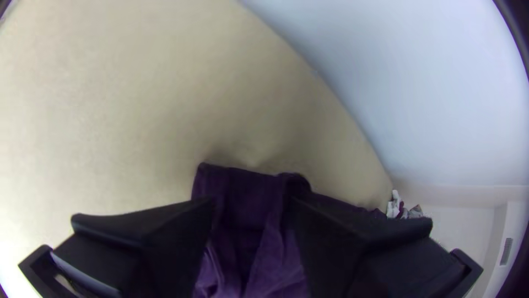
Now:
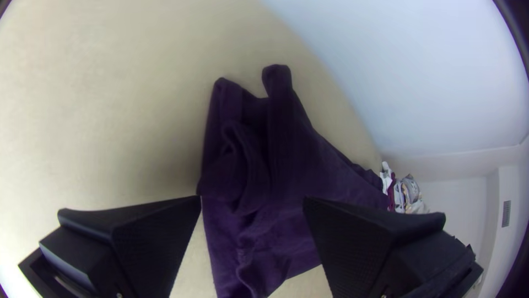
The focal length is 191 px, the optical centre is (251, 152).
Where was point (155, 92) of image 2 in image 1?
[134, 183]
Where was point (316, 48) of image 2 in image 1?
[336, 75]
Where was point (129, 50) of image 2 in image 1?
[103, 135]
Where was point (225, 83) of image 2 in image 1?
[210, 166]
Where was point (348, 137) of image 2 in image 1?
[356, 179]
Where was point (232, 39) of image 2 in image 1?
[226, 98]
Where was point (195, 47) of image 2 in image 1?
[177, 120]
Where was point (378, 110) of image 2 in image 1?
[395, 140]
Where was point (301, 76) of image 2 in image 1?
[310, 127]
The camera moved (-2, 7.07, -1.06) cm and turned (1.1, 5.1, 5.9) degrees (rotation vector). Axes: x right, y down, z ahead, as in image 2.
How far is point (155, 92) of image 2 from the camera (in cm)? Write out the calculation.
Same point in image 1: (134, 183)
Lens distortion: too large to triangulate
Depth ≈ 11.1 cm
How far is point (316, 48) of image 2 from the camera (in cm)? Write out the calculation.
Same point in image 1: (336, 75)
Lens distortion: too large to triangulate
Depth ≈ 38.7 cm
